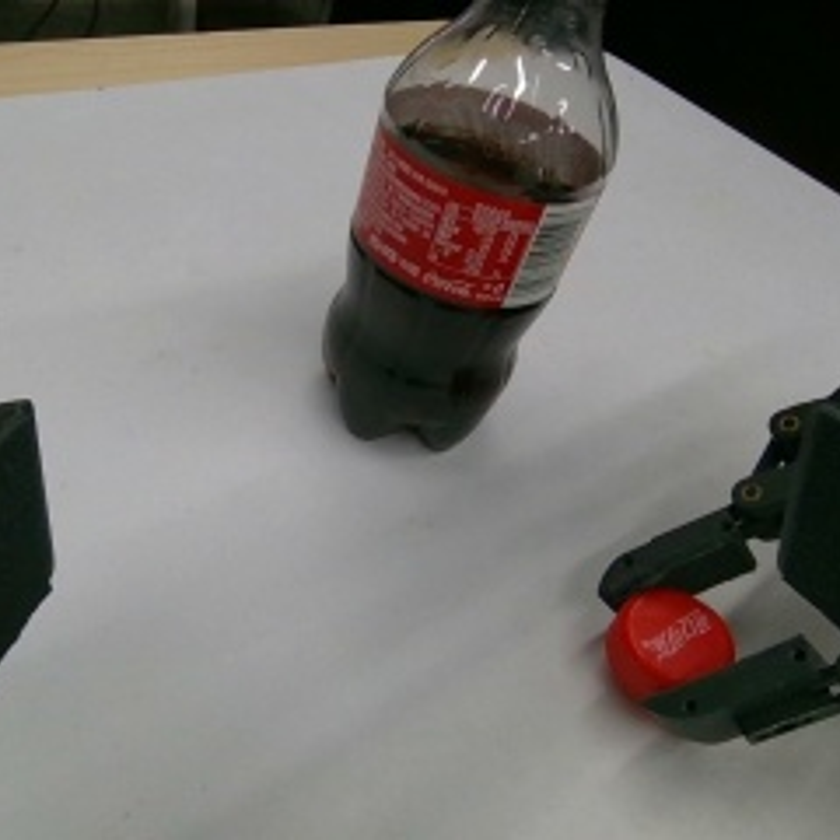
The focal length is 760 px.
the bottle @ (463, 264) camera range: 19.9 cm
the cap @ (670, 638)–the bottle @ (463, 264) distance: 11.1 cm
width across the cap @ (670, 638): 3.1 cm
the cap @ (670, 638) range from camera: 19.6 cm
